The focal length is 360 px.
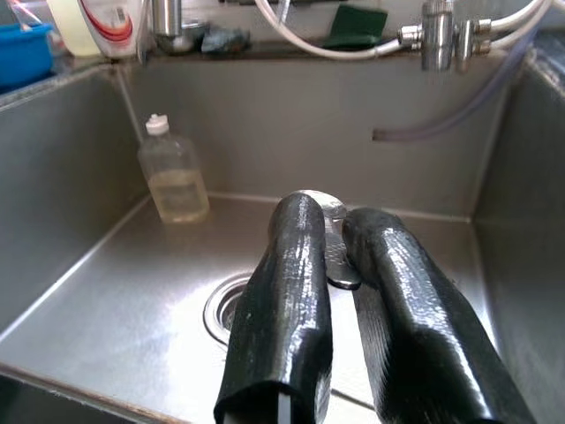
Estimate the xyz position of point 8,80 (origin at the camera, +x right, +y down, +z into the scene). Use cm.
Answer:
(-32.5, -14.4, 42.0)

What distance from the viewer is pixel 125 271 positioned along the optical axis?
0.482m

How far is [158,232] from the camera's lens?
0.547m

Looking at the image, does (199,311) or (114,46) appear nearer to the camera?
(199,311)

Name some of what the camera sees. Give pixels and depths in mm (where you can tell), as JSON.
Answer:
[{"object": "drain", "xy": [225, 306], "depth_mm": 426}, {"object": "spoon", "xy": [334, 237]}]

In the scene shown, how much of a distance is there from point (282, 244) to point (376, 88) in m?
0.406

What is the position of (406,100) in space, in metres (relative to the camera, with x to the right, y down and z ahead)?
(0.148, -0.125, 0.430)

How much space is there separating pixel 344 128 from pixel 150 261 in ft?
1.062

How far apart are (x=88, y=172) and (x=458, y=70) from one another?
18.32 inches

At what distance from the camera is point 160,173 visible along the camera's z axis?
1.706 ft

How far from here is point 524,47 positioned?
355 mm

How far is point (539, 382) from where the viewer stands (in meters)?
0.246

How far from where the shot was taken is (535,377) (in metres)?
0.254

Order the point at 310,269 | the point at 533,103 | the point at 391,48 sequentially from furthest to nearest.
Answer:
the point at 391,48 > the point at 533,103 > the point at 310,269

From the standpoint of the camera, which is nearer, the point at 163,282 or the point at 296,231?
the point at 296,231

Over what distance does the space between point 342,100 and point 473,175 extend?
0.194 m

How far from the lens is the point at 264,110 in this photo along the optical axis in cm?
49.3

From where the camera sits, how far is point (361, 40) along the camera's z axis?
411 mm
